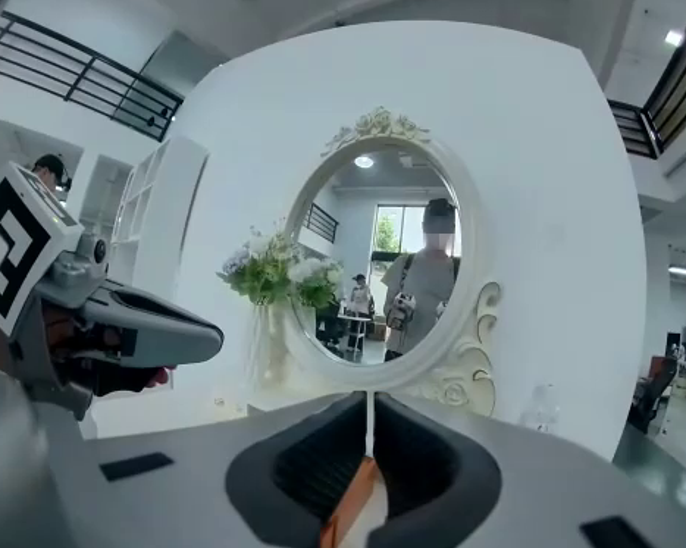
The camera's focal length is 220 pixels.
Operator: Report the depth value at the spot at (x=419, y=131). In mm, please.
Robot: 467 mm.
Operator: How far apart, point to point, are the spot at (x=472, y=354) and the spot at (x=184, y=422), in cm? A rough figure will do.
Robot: 67 cm.
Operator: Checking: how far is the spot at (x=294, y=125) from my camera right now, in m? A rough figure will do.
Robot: 0.76 m.
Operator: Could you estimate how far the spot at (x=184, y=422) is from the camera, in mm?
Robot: 420 mm.
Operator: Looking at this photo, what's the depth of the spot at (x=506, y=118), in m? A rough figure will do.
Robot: 0.41 m.
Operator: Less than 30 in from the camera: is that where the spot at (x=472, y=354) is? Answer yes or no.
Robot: Yes.
